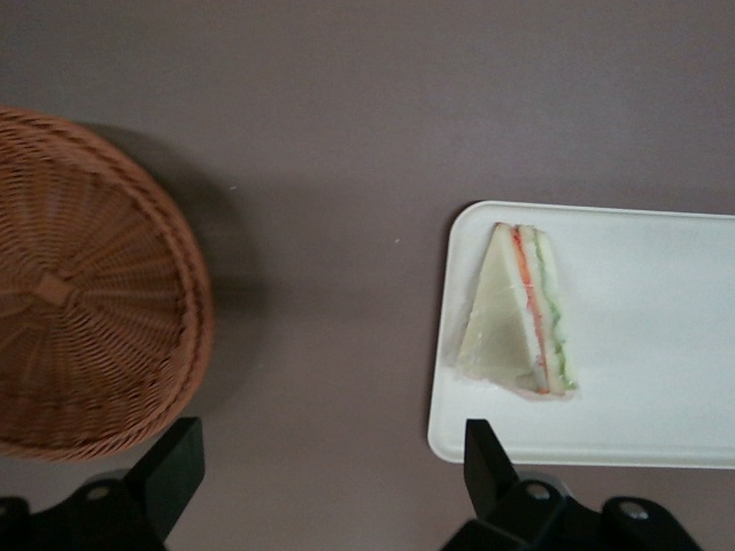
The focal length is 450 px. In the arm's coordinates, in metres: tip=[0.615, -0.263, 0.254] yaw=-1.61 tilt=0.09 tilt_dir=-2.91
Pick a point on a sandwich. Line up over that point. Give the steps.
Sandwich: pixel (523, 317)
Going straight down, the gripper lands at: (348, 270)
Error right in the picture ≈ 0.134 m
Error up in the picture ≈ -0.021 m
Picture right, in the arm's axes = (cos(yaw), sin(yaw)) = (cos(-1.61), sin(-1.61)) = (-0.039, -0.999)
Picture up, in the arm's axes = (-sin(yaw), cos(yaw)) = (0.999, -0.039)
Move = error right × picture right + error up × picture up = 0.134 × (-0.039, -0.999) + (-0.021) × (0.999, -0.039) = (-0.026, -0.133) m
Goal = tip + move = (0.615, -0.263) + (-0.026, -0.133) = (0.589, -0.396) m
Length of the move = √((-0.026)² + (-0.133)²) = 0.136 m
Already lined up (within 0.02 m)? 0.136 ≥ 0.02, so no
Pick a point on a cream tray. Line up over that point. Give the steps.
Cream tray: pixel (655, 343)
Going straight down, the gripper lands at: (348, 270)
Error right in the picture ≈ 0.297 m
Error up in the picture ≈ -0.077 m
Picture right, in the arm's axes = (cos(yaw), sin(yaw)) = (cos(-1.61), sin(-1.61)) = (-0.039, -0.999)
Picture up, in the arm's axes = (-sin(yaw), cos(yaw)) = (0.999, -0.039)
Move = error right × picture right + error up × picture up = 0.297 × (-0.039, -0.999) + (-0.077) × (0.999, -0.039) = (-0.089, -0.294) m
Goal = tip + move = (0.615, -0.263) + (-0.089, -0.294) = (0.526, -0.557) m
Length of the move = √((-0.089)² + (-0.294)²) = 0.307 m
Already lined up (within 0.02 m)? 0.307 ≥ 0.02, so no
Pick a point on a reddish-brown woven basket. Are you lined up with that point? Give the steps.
Reddish-brown woven basket: pixel (79, 287)
Going straight down, the gripper lands at: (348, 270)
Error right in the picture ≈ -0.232 m
Error up in the picture ≈ -0.007 m
Picture right, in the arm's axes = (cos(yaw), sin(yaw)) = (cos(-1.61), sin(-1.61)) = (-0.039, -0.999)
Picture up, in the arm's axes = (-sin(yaw), cos(yaw)) = (0.999, -0.039)
Move = error right × picture right + error up × picture up = -0.232 × (-0.039, -0.999) + (-0.007) × (0.999, -0.039) = (0.002, 0.232) m
Goal = tip + move = (0.615, -0.263) + (0.002, 0.232) = (0.617, -0.031) m
Length of the move = √(0.002² + 0.232²) = 0.232 m
Lined up (within 0.02 m)? 0.232 ≥ 0.02, so no
